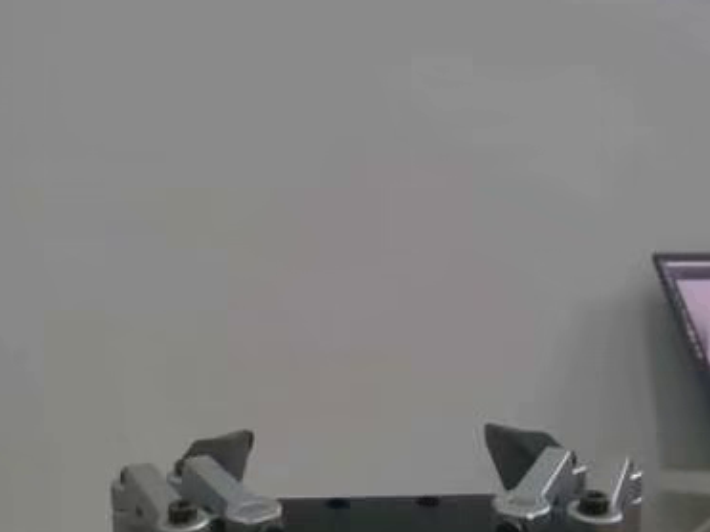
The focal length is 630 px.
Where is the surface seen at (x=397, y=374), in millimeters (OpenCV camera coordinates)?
(45, 117, 676)

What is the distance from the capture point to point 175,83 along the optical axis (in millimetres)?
717

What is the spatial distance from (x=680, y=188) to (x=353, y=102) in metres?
0.43

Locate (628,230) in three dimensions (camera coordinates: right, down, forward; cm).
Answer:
(33.4, -4.2, 77.2)

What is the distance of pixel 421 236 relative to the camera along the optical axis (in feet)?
2.37

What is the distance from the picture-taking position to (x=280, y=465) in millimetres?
623

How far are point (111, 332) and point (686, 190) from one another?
0.70 meters

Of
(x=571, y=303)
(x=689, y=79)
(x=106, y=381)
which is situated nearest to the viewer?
(x=106, y=381)

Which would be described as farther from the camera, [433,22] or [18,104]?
[433,22]

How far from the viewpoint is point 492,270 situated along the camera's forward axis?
0.73 m

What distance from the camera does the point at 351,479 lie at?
63.5 centimetres

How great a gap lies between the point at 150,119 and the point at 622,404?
622 mm

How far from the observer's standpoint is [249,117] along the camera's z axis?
2.367 feet

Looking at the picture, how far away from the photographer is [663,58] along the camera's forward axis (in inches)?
33.07

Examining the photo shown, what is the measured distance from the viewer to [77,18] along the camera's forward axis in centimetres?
72.0

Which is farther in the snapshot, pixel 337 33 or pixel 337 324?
pixel 337 33

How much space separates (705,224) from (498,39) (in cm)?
34.9

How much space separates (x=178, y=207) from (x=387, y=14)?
0.35 m

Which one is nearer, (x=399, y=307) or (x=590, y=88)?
(x=399, y=307)

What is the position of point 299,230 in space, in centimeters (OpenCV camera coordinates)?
(-6.1, -3.8, 69.8)

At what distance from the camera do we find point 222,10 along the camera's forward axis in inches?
29.48

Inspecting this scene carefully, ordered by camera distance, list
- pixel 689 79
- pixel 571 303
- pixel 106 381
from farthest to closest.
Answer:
1. pixel 689 79
2. pixel 571 303
3. pixel 106 381
